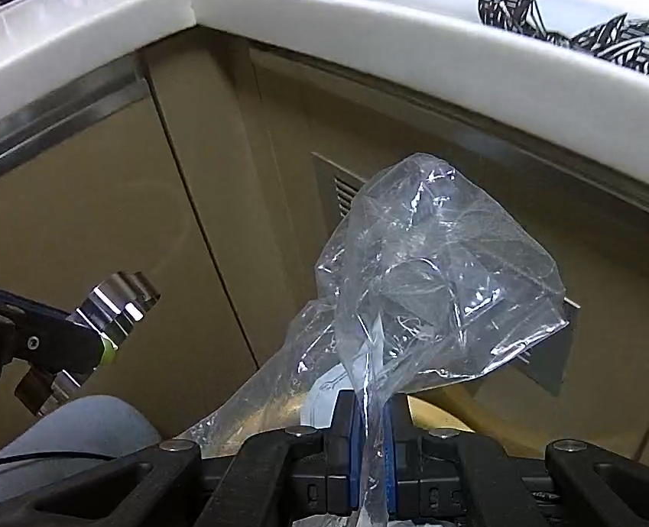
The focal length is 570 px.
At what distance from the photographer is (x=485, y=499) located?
7.2 cm

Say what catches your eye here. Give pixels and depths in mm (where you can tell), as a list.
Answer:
- white countertop (533, 67): 196 mm
- crumpled clear plastic bag (426, 289)

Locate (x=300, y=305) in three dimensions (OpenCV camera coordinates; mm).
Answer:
(-28, 47, 648)

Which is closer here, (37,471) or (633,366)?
(633,366)

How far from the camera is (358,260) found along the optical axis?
185 mm

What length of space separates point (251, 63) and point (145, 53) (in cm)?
8.6

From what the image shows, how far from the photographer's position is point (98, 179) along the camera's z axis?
44.1 cm

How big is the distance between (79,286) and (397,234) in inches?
14.64

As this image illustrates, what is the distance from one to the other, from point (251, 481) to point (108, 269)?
445mm

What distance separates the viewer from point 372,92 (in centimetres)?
32.4

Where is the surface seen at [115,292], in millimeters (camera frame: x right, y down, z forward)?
(-91, 12, 237)

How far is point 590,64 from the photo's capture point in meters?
0.176

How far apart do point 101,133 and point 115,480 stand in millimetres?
399

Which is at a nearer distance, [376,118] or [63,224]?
[376,118]

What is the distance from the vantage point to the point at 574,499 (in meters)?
0.072

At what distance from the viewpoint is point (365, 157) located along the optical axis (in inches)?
14.60

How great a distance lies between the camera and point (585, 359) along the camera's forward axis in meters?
0.291

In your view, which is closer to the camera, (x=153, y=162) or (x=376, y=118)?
(x=376, y=118)
